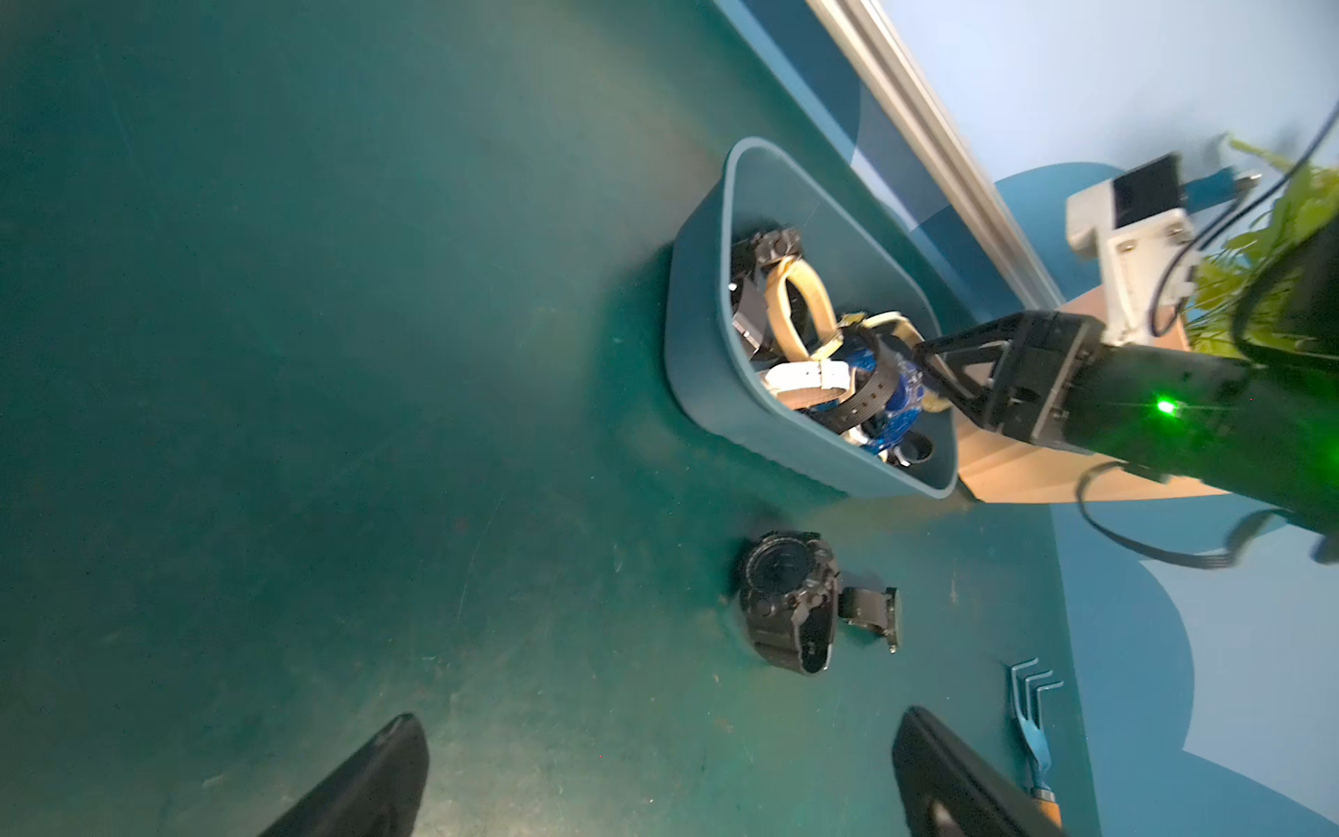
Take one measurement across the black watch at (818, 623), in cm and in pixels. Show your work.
Actual size ≈ 7.8 cm
Edge pixels: (818, 534), (818, 673)
Size in the image = 673 - 534 = 139 px
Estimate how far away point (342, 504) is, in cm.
16.5
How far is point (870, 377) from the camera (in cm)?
28.1
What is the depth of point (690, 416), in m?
0.268
